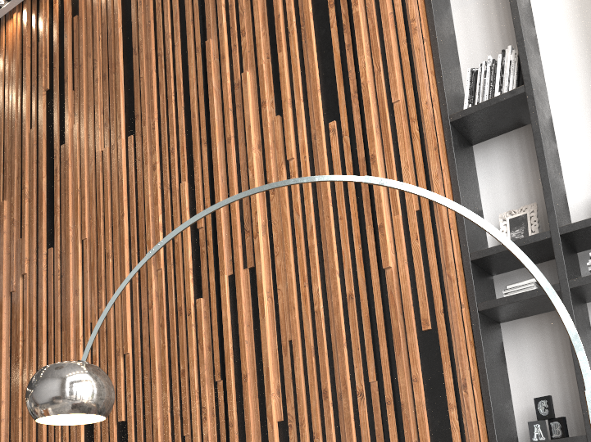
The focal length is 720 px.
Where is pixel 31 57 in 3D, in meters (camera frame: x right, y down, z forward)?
(-2.27, -1.37, 6.61)

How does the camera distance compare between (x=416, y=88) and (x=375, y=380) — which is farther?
(x=416, y=88)

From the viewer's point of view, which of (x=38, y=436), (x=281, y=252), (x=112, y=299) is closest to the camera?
(x=112, y=299)

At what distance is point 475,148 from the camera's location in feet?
14.3

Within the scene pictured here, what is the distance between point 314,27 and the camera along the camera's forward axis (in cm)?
472

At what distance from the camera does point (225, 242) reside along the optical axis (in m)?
4.63

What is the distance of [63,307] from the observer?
5.40 meters

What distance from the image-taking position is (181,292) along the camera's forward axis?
4.72 meters

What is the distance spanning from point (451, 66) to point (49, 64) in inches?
142

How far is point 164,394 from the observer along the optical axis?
179 inches

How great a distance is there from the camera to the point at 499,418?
3500 mm

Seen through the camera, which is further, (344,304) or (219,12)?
(219,12)

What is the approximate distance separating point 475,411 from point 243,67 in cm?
275

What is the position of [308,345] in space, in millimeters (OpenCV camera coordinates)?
(73, 699, 4001)

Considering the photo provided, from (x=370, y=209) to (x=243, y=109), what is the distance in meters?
1.31

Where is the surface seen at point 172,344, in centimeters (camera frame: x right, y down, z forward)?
(-80, 80, 464)

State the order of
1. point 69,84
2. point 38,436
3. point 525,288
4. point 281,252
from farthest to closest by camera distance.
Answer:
point 69,84 > point 38,436 > point 281,252 > point 525,288

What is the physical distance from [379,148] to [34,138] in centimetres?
337

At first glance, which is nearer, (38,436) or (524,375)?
(524,375)

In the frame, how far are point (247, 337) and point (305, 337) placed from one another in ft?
1.42

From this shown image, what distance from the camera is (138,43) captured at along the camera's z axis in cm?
575

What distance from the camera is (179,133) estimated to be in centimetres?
518

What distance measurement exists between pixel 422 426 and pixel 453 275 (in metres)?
0.78
